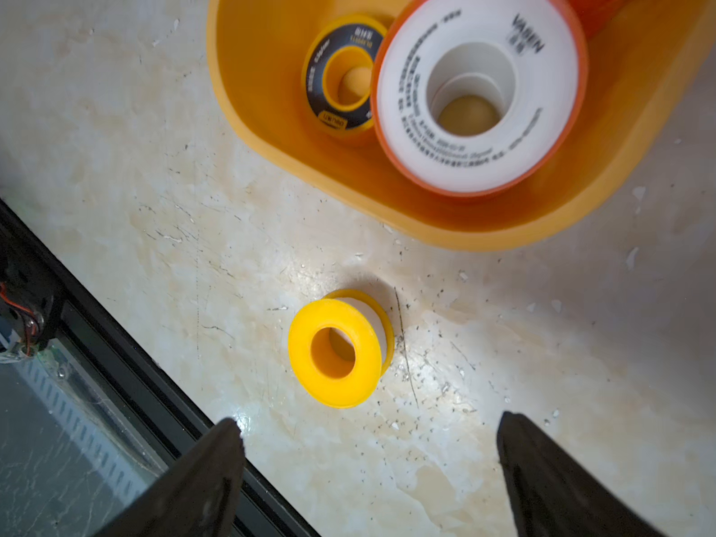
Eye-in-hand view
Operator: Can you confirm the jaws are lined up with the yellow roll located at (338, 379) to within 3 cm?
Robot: No
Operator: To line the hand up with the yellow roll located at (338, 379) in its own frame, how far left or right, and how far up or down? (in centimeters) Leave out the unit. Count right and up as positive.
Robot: (-2.0, -4.2)
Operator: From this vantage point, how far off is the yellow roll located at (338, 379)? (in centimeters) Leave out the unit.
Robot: 16.8
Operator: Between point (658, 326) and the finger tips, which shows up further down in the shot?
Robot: The finger tips
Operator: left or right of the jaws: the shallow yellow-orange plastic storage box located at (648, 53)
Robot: right
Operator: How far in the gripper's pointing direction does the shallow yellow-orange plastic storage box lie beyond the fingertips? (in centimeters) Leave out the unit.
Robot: 4.7
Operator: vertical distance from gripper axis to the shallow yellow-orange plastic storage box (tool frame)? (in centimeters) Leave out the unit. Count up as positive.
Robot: 10.0
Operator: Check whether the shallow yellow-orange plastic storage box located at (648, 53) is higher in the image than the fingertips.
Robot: Yes
